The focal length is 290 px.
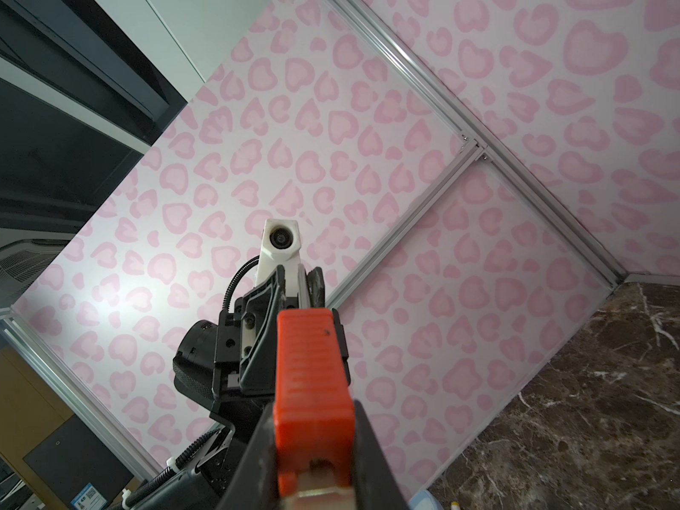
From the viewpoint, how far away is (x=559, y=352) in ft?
2.038

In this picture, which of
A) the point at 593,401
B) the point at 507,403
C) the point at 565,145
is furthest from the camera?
the point at 507,403

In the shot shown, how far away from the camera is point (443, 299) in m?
0.687

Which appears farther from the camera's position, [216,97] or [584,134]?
[216,97]

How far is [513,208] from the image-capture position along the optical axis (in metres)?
0.690

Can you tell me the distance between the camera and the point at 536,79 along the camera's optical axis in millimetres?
501

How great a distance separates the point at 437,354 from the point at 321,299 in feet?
1.938

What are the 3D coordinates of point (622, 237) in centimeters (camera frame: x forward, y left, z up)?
(61.1, -54.1, 3.2)

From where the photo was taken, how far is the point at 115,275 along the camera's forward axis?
633mm

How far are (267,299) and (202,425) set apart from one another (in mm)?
633

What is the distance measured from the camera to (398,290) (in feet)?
2.233

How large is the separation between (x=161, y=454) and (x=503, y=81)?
1.030 meters

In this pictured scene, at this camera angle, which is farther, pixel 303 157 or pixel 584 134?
pixel 303 157

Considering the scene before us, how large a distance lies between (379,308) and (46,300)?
800mm

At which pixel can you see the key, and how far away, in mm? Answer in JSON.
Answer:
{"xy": [313, 491], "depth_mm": 70}

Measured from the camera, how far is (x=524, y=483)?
0.488 meters

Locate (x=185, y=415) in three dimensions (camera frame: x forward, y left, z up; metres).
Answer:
(0.643, 0.371, -0.359)

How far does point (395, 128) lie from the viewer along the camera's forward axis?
2.210 feet
